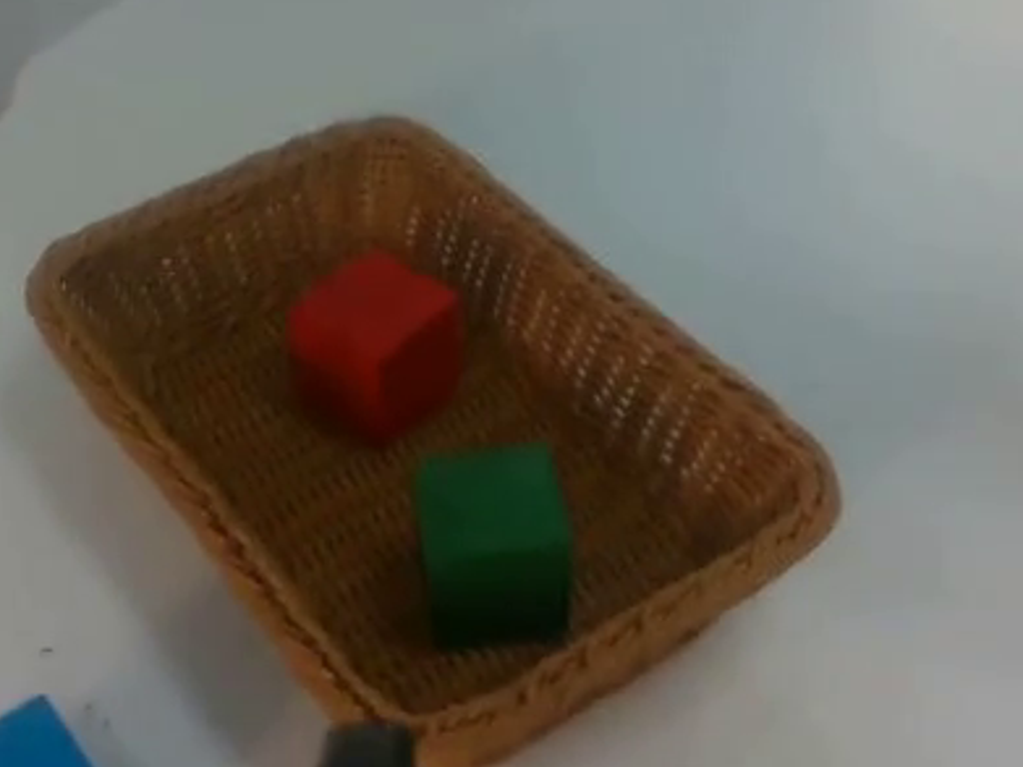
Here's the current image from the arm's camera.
**Question:** Does the red cube at column 378, row 325 measure wider than 0.2 meters across? Answer yes or no.
**Answer:** No

**Question:** Tell me the width of the green cube at column 487, row 503 in the real world.
**Answer:** 0.049 meters

**Question:** Estimate how far from the lens the basket is.
**Answer:** 0.597 meters

